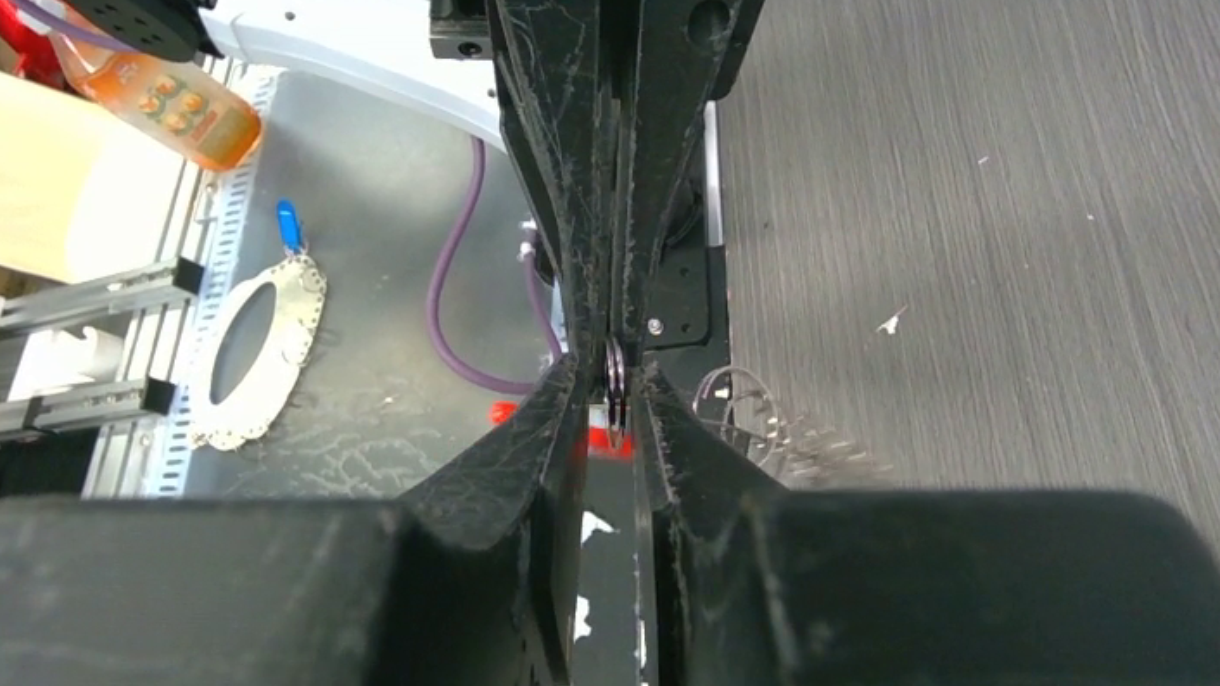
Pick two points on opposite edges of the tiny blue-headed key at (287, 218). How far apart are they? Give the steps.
Physical span ≈ 5.0 cm
Edges: (283, 199), (297, 254)
Span in the image = sqrt((297 - 283)^2 + (254 - 199)^2) = 57 px
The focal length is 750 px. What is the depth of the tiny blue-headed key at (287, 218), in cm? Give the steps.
Depth = focal length * physical span / span in the image = 750 * 5.0 / 57 = 65.8 cm
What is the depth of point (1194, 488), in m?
0.362
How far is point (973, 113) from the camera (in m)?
0.477
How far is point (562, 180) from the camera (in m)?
0.141
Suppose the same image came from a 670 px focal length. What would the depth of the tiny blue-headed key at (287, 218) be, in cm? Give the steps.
Depth = focal length * physical span / span in the image = 670 * 5.0 / 57 = 58.8 cm
